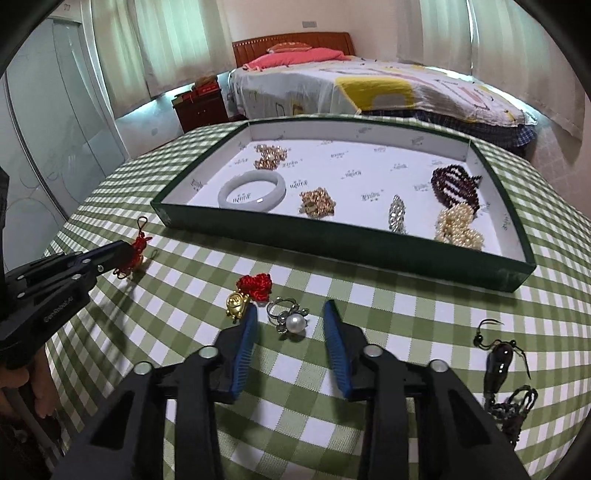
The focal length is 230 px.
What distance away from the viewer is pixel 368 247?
137 millimetres

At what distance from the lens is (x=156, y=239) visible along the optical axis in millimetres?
211

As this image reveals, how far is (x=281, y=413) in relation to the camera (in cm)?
9.8

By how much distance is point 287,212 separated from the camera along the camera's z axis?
198 millimetres

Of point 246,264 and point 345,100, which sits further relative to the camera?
point 345,100

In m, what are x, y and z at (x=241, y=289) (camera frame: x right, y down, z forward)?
(-0.032, 0.024, 0.148)

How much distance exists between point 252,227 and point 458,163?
278 millimetres

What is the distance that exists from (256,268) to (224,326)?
49 mm

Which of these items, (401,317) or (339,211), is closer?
(401,317)

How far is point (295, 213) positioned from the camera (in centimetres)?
19.6

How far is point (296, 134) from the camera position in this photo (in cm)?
30.1

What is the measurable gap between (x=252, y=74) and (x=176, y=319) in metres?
1.50

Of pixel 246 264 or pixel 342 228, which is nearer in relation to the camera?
pixel 342 228

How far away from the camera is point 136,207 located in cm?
27.2

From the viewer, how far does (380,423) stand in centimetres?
4.4

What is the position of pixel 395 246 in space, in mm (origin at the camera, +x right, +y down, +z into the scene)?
(63, -4, 125)

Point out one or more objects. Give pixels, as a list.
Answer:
- wooden headboard [333,43]
- glass sliding panel [52,122]

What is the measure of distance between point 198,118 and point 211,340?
2.20m
